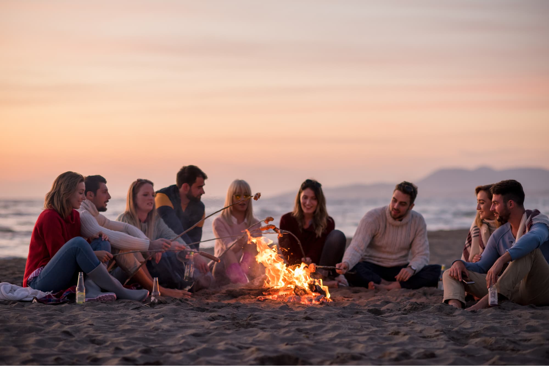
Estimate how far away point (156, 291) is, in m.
5.742
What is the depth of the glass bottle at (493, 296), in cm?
541.0
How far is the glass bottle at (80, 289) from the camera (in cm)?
534.4
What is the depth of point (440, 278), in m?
7.082
